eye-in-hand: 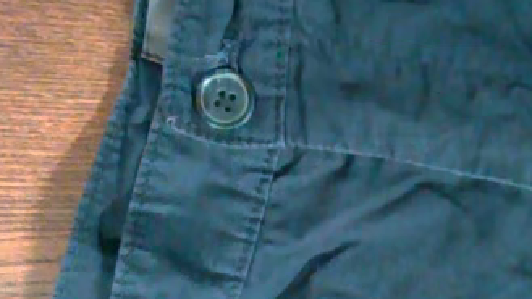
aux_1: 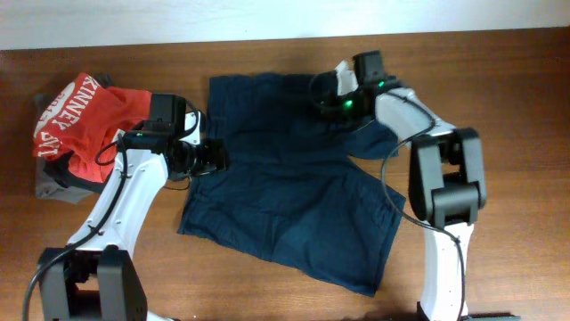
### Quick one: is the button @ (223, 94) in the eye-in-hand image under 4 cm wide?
yes

